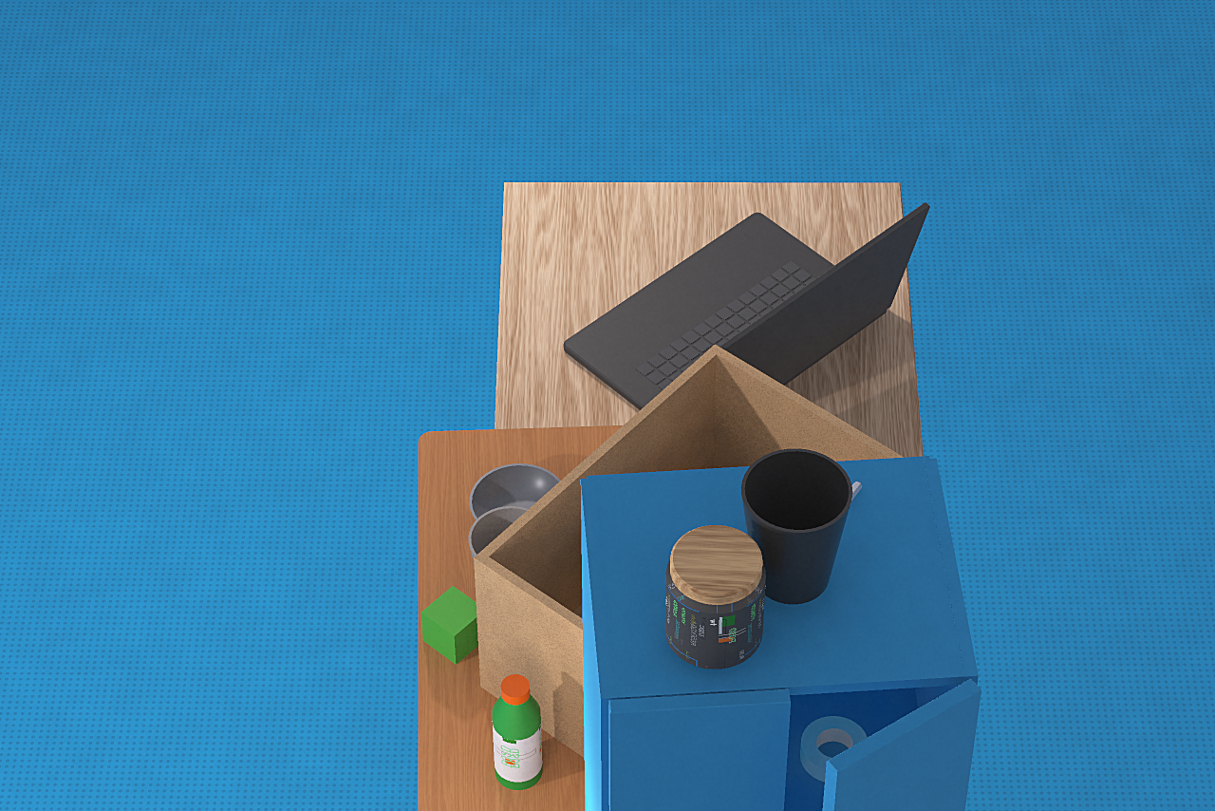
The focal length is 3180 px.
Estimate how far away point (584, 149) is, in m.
5.346
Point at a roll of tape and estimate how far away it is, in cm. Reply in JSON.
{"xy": [825, 734], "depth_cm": 280.2}
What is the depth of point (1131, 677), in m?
4.589
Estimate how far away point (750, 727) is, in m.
2.565
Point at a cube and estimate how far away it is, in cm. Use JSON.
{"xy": [451, 625], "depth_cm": 346.1}
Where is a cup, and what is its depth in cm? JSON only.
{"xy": [796, 519], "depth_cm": 262.9}
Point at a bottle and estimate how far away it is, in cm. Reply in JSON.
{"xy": [516, 735], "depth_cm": 330.3}
